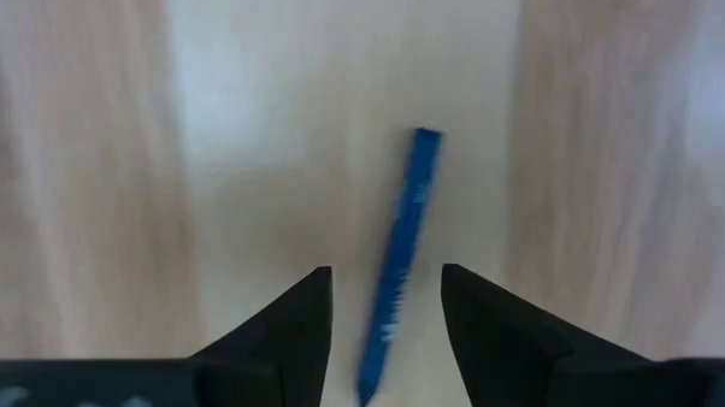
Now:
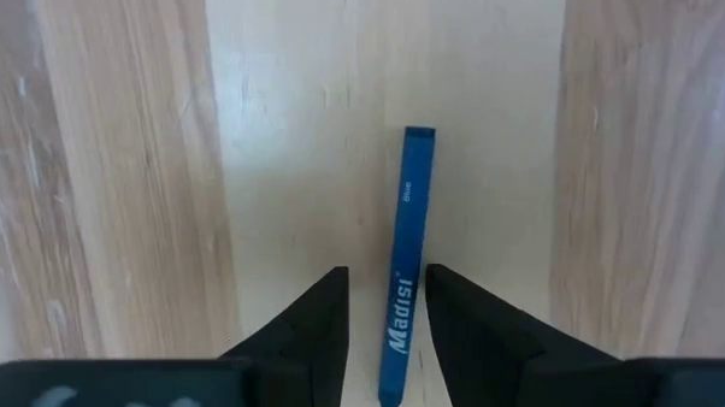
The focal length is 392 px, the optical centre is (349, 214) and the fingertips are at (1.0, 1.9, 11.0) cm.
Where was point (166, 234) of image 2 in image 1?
[126, 226]
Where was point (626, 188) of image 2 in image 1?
[577, 184]
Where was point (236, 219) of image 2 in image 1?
[201, 213]
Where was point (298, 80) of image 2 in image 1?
[265, 78]
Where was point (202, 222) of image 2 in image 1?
[164, 215]
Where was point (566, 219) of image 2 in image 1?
[522, 216]
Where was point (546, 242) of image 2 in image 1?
[504, 237]
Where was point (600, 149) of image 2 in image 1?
[553, 147]
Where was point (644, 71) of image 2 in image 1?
[594, 70]
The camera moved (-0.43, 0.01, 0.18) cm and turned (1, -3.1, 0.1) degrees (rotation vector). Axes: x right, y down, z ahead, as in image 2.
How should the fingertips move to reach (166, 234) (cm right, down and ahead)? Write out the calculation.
Match in image 1: (126, 226)
Lens distortion: small, but the shift is too small to rely on once the turn is undone
Depth ~ 10.8 cm
Right of the camera = (x - centre x) * depth / focal length = (166 - 349) * 10.8 / 392 = -5.0 cm
Down from the camera = (y - centre y) * depth / focal length = (234 - 214) * 10.8 / 392 = 0.6 cm
Offset = (right, down, depth) - fingertips = (-5.0, 0.6, 10.8) - (1.0, 1.9, 11.0) = (-6.0, -1.3, -0.2) cm
Between the fingers? no
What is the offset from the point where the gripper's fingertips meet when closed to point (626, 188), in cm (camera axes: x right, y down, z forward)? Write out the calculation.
Match in image 1: (577, 184)
Lens distortion: small
Corrected for the turn = (577, 184) rotated by (-1, 3.1, -0.1) degrees = (606, 190)
Disparity in x = 606 - 626 = -20 px
Pixels from centre = 606 - 349 = 257 px
Depth = (focal length * move right - pixels from centre * move ahead) / disparity = (392 * (-0.43) - 257 * 0.18) / (-20) = (-168.56 - 46.26) / (-20) = -214.82 / (-20) = 10.7 cm
Right of the camera = (x - centre x) * depth / focal length = (626 - 349) * 10.7 / 392 = 7.6 cm
Down from the camera = (y - centre y) * depth / focal length = (188 - 214) * 10.7 / 392 = -0.7 cm
Offset = (right, down, depth) - fingertips = (7.6, -0.7, 10.7) - (1.0, 1.9, 11.0) = (6.6, -2.6, -0.3) cm
Between the fingers? no
